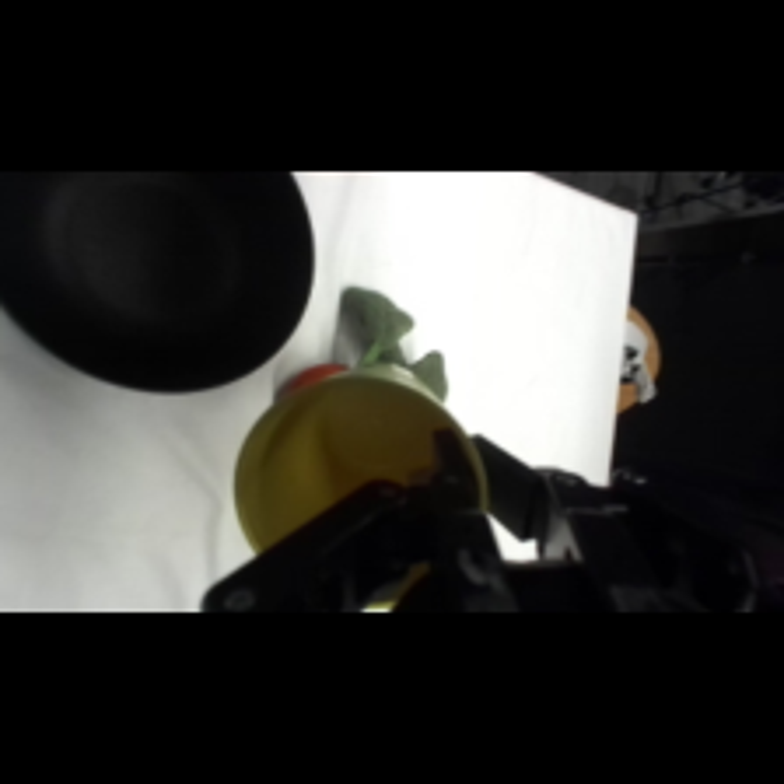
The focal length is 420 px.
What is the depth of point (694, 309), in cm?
131.8
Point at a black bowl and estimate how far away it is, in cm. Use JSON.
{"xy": [152, 281], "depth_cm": 28.0}
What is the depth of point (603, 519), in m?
0.095
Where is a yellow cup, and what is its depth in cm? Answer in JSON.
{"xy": [316, 446], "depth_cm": 18.9}
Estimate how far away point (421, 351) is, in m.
0.427
